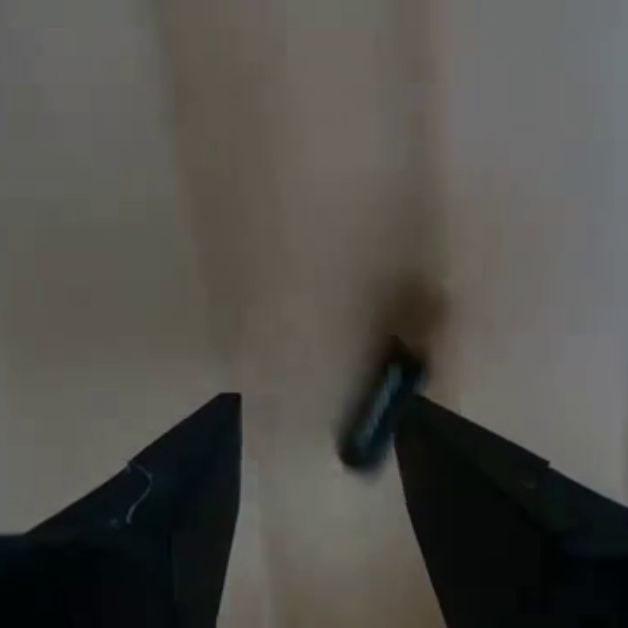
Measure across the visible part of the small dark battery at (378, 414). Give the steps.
Physical span ≈ 3.1 cm
Endpoints: (349, 468), (412, 351)
Apparent span = √((412 - 349)² + (468 - 351)²) = 133 px
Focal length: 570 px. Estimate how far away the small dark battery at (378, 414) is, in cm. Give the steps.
Distance from the camera = focal length × physical span / apparent span = 570 × 3.1 / 133 = 13.3 cm
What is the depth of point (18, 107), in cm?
10.3
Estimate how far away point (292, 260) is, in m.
0.12
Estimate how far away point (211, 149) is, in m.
0.11
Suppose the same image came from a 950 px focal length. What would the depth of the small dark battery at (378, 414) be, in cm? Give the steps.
Distance from the camera = focal length × physical span / apparent span = 950 × 3.1 / 133 = 22.1 cm
